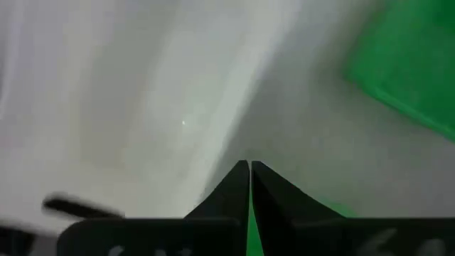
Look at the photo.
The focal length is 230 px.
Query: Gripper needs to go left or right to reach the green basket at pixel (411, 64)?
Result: right
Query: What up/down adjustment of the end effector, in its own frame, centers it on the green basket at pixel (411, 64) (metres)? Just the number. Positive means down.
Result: -0.041
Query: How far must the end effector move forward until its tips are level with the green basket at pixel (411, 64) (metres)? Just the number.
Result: 0.124
